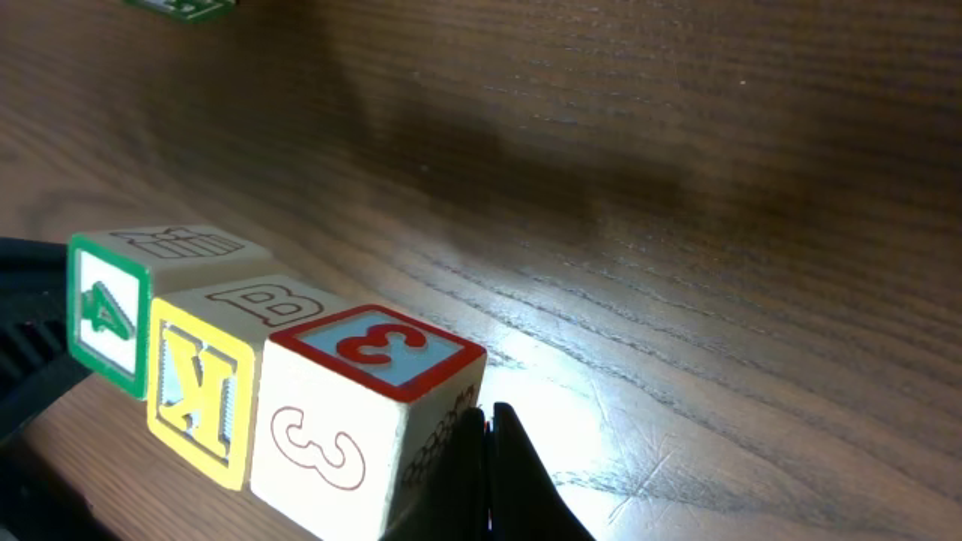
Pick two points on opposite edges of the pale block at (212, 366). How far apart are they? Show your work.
True size ~ 4.1 cm
Edges: (168, 443), (265, 277)
Size in pixels = sqrt((265 - 168)**2 + (443 - 277)**2) = 192 px
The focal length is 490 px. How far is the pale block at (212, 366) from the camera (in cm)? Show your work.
Distance from the camera = focal length * true size / size in pixels = 490 * 4.1 / 192 = 10.5 cm
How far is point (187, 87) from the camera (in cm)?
21.7
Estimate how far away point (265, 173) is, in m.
0.204
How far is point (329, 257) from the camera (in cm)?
19.6
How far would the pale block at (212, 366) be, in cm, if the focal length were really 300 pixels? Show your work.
Distance from the camera = focal length * true size / size in pixels = 300 * 4.1 / 192 = 6.4 cm
